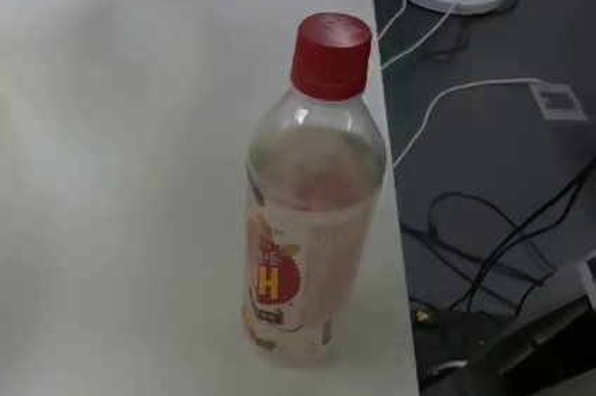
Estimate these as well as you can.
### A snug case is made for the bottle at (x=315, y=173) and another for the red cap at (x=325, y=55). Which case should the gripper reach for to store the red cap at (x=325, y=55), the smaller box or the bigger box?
The smaller box.

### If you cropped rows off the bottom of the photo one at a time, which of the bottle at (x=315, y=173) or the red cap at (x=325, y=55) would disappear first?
The bottle.

